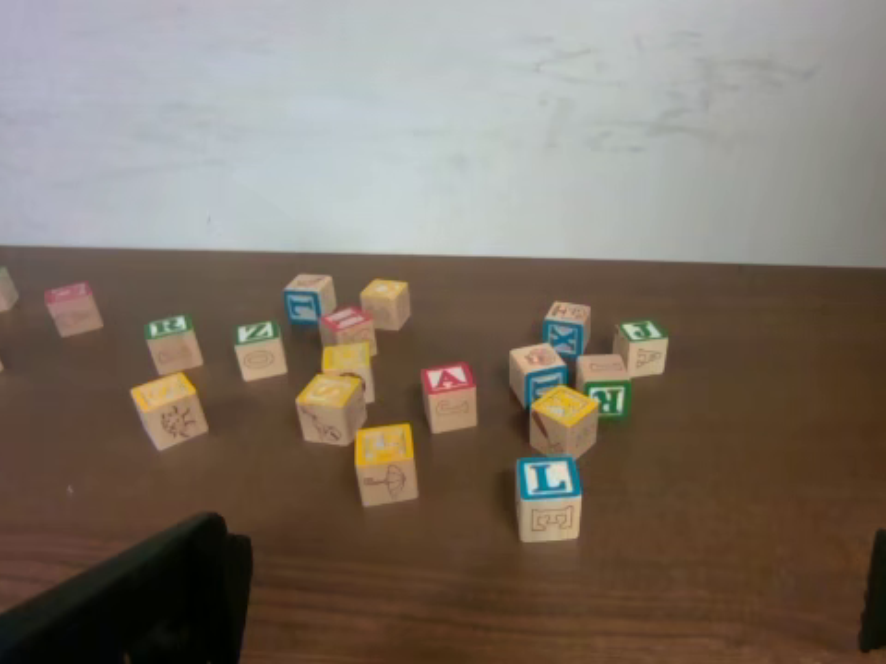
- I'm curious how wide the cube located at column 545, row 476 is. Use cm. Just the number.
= 3.1
